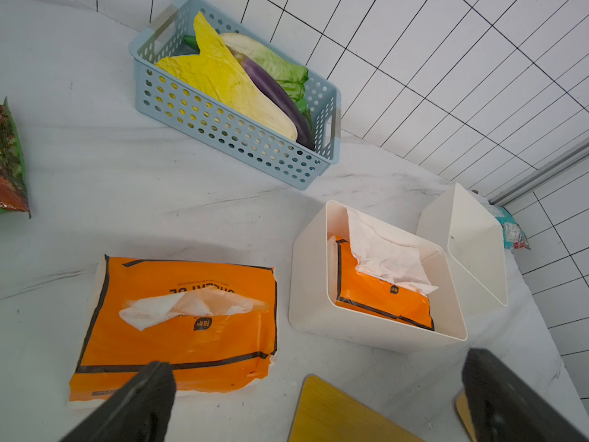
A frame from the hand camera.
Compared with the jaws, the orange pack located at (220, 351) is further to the left in the image.
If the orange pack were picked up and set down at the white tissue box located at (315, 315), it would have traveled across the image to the right.
